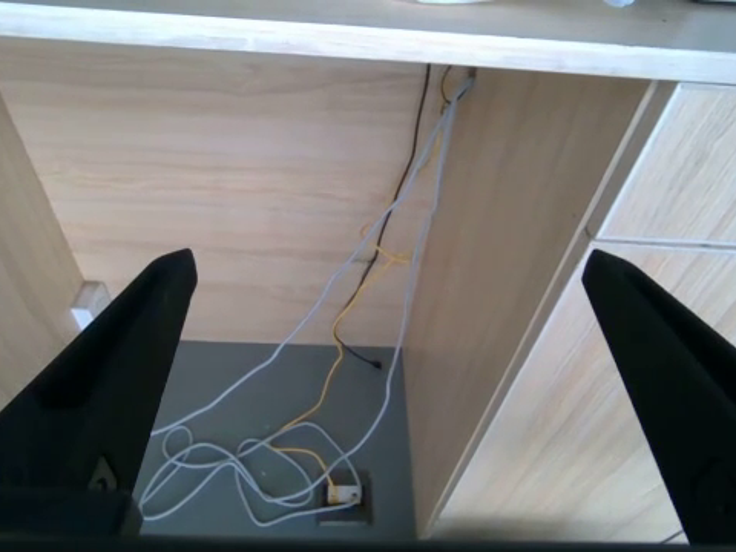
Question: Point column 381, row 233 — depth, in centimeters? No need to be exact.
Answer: 105 centimeters

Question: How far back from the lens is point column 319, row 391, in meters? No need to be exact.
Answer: 1.23 meters

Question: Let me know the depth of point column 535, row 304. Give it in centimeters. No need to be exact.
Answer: 50 centimeters

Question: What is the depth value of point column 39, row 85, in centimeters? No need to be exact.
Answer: 83 centimeters

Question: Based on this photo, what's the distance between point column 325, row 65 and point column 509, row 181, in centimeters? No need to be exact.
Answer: 39 centimeters

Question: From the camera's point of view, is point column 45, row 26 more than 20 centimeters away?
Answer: yes

